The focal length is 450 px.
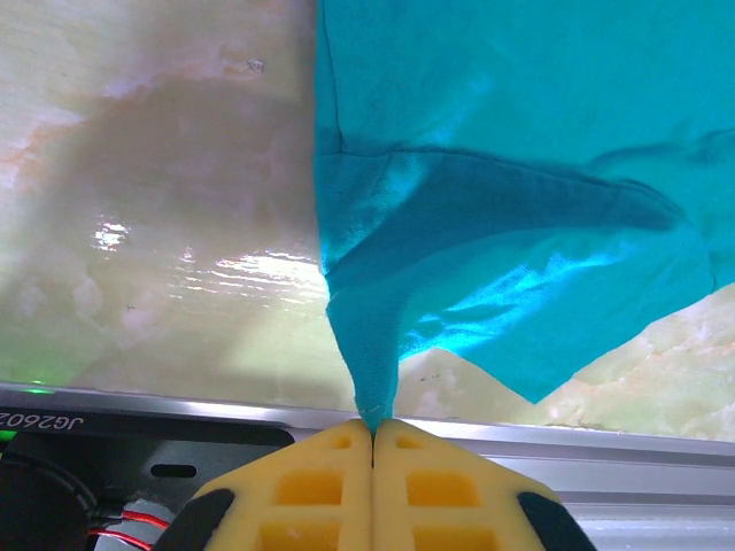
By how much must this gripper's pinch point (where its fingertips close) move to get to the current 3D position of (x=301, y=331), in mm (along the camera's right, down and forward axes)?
(-25, -9, 70)

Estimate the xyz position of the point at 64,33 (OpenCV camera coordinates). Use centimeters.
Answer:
(-7.9, -6.3, 11.6)

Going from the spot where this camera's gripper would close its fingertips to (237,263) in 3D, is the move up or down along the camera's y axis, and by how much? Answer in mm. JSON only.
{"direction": "up", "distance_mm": 34}

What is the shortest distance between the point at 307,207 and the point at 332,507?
103 mm

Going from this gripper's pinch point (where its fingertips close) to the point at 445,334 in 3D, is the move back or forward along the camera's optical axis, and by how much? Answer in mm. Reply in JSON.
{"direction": "forward", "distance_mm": 67}

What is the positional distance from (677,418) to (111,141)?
0.282 m

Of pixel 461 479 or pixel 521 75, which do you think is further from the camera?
pixel 521 75

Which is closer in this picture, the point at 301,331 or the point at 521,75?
the point at 521,75

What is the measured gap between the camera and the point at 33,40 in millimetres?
116

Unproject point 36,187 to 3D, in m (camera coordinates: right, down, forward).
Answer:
(-0.095, -0.025, 0.128)

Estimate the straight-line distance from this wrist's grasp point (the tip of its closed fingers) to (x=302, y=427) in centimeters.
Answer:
9.7

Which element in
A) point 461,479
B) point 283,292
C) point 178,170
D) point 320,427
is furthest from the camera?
point 320,427

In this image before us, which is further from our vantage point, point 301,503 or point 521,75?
point 521,75

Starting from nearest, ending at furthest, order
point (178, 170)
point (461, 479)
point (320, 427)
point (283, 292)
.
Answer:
point (461, 479)
point (178, 170)
point (283, 292)
point (320, 427)

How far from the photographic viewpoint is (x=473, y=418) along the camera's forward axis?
0.659 ft

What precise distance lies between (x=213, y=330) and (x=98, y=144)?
68 millimetres

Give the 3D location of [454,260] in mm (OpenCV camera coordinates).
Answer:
(28, -5, 147)

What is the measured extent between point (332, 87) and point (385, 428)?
0.099 meters

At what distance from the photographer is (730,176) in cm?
17.2

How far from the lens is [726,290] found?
0.205m

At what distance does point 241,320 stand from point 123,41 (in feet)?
0.296

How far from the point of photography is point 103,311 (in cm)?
14.6

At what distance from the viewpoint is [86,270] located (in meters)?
0.140

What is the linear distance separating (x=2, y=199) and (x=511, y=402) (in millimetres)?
200

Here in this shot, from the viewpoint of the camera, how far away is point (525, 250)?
6.02 inches

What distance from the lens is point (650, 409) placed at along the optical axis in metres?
0.226

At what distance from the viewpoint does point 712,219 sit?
0.176 m
